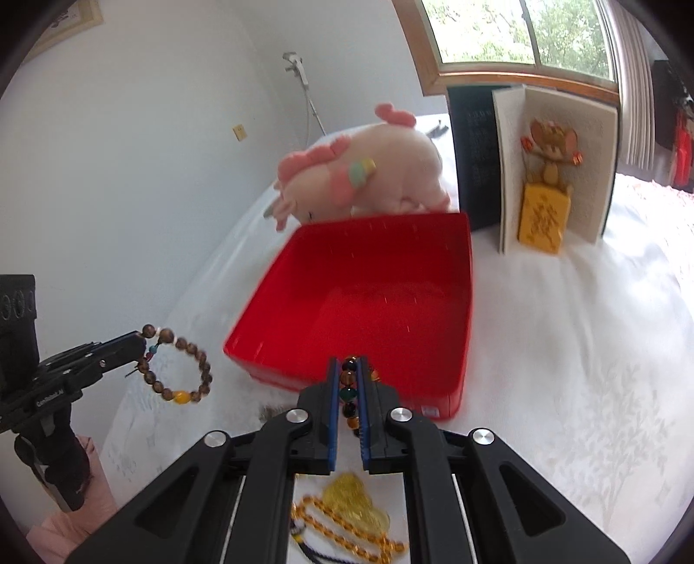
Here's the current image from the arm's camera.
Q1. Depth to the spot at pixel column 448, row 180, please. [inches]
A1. 18.4 inches

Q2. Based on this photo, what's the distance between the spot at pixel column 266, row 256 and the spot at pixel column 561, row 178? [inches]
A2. 20.2 inches

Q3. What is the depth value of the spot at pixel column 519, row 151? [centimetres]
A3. 23.6 centimetres

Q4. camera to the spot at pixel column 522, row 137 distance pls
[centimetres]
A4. 22.9 centimetres

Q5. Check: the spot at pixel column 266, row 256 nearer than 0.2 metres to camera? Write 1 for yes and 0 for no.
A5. 0

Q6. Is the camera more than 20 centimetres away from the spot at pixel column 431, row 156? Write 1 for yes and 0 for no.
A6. 1

